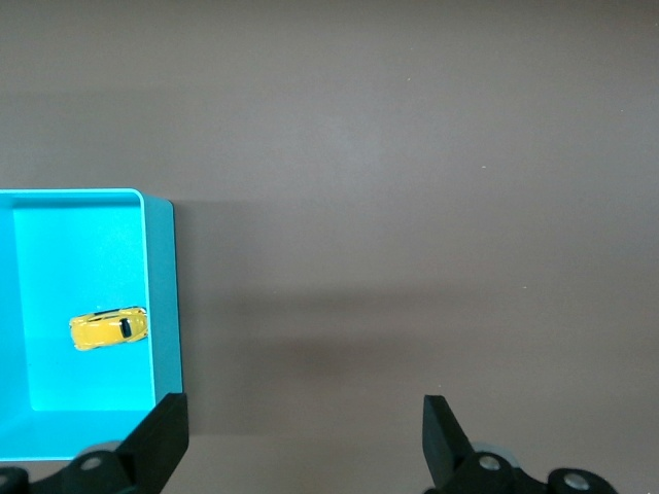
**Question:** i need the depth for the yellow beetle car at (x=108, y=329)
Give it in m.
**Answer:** 0.523 m.

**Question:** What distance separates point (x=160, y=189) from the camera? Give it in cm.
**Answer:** 53.3 cm.

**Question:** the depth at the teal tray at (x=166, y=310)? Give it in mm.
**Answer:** 495 mm.

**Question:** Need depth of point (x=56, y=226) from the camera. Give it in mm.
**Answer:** 538 mm.

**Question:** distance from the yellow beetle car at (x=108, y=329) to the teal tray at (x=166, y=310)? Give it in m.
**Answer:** 0.097 m.

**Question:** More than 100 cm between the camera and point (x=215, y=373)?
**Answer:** No.

